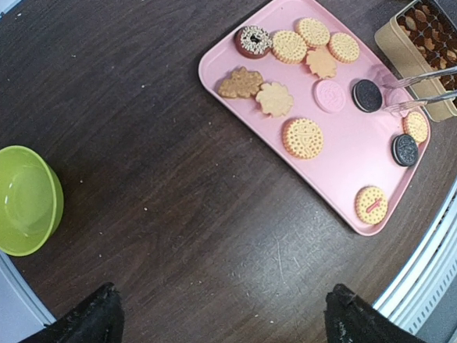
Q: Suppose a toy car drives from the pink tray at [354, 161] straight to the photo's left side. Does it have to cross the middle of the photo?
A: yes
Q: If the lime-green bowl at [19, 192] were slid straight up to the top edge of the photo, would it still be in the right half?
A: no
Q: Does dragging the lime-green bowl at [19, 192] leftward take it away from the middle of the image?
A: yes
